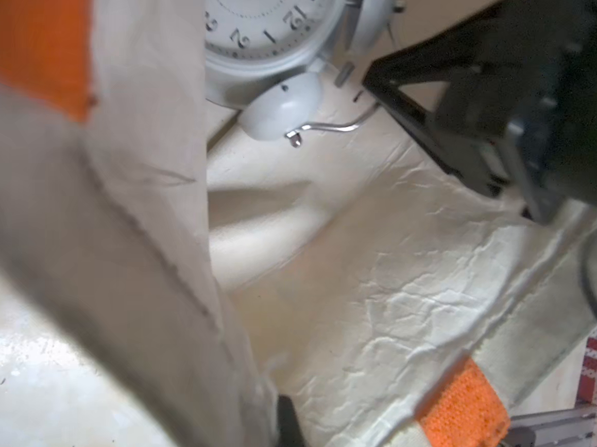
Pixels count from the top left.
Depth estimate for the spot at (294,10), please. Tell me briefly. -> Approximately 187mm.
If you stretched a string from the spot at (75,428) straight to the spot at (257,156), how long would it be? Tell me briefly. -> Best guess: 195mm.
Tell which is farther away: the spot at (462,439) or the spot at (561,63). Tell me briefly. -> The spot at (462,439) lies farther out.
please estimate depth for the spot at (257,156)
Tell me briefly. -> Its depth is about 222mm.
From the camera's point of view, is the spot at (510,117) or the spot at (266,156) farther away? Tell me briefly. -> That's the spot at (266,156).
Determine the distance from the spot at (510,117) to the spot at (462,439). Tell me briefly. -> About 197mm, straight-line.
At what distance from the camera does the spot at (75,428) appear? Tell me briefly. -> Around 202mm.
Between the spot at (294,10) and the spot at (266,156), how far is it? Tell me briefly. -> I'd say 79mm.
